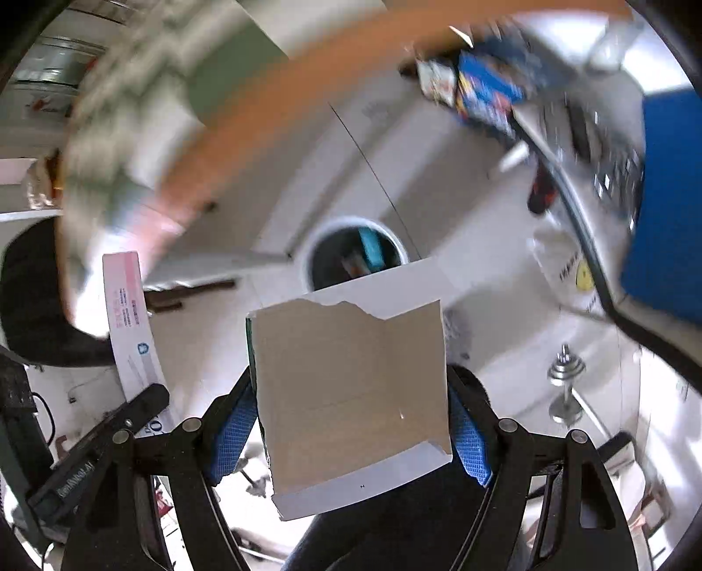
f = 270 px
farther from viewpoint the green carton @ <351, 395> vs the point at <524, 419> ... point at <524, 419>
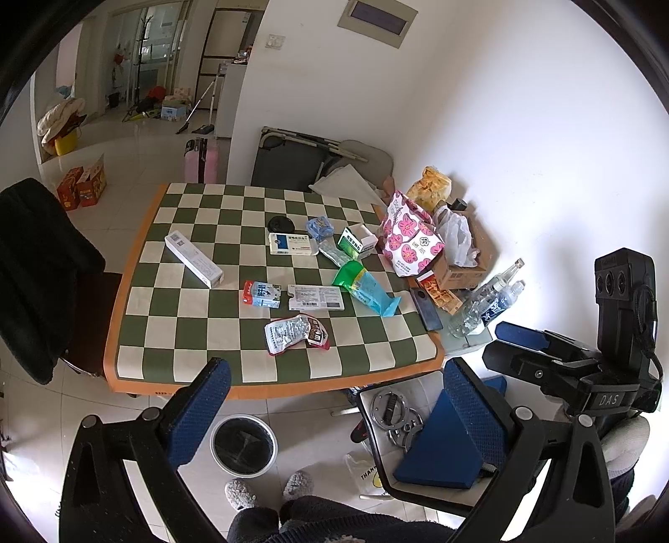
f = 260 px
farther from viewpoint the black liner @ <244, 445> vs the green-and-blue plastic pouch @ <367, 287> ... black liner
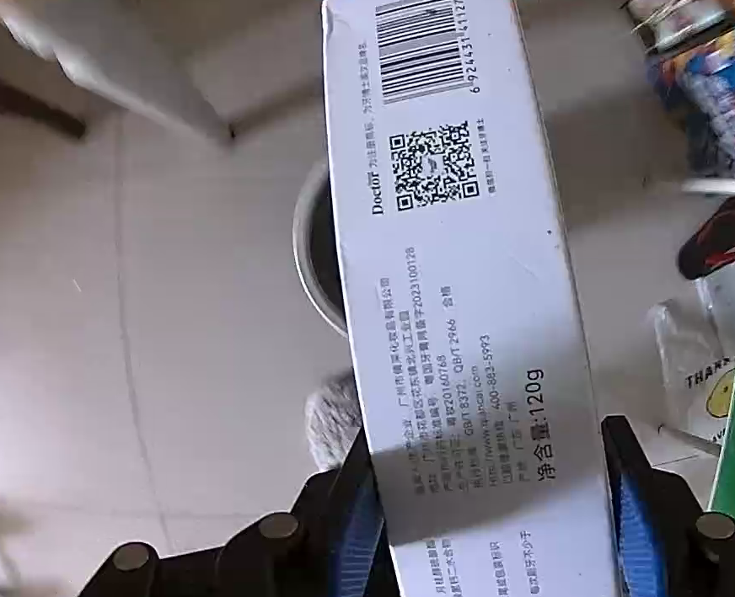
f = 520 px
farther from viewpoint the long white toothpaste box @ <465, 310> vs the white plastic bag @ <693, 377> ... white plastic bag
